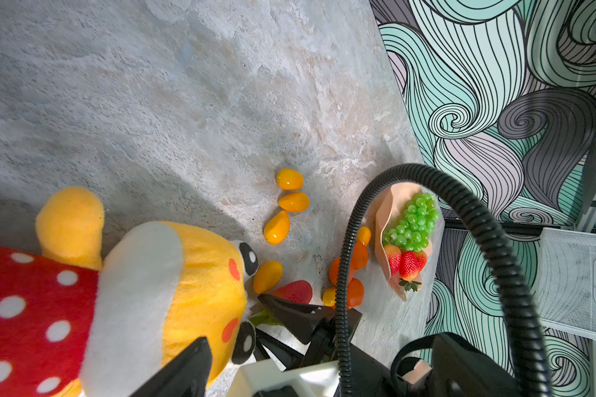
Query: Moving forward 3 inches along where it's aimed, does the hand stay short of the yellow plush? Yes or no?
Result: No.
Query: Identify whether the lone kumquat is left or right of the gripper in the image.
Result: Left.
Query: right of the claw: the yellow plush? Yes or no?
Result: No.
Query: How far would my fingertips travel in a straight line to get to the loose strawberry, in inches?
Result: Roughly 7.4 inches.
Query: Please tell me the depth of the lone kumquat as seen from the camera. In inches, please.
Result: Roughly 9.9 inches.
